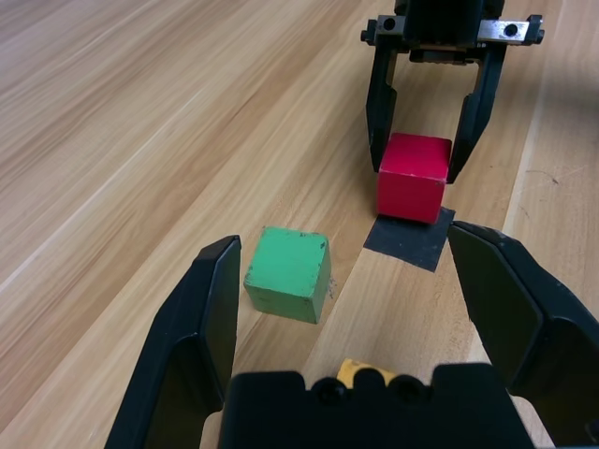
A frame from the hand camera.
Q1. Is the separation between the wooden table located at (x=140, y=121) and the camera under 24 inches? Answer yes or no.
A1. yes

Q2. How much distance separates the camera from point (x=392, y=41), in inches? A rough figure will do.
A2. 9 inches

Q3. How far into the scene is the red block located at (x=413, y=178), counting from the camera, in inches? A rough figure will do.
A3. 9 inches

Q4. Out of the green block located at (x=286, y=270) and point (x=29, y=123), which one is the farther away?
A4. point (x=29, y=123)

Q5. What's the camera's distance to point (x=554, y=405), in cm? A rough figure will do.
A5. 8 centimetres

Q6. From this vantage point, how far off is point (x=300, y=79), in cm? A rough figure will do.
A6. 37 centimetres

